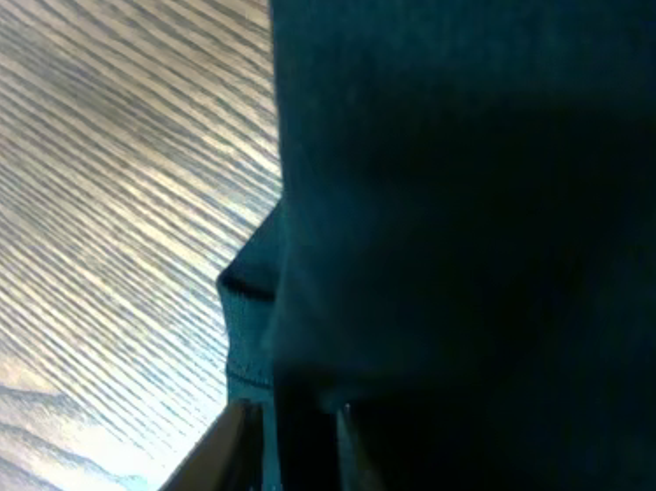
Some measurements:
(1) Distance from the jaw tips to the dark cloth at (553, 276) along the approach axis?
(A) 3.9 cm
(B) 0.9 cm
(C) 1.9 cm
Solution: A
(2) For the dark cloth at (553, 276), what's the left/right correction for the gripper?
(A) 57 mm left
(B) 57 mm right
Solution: B
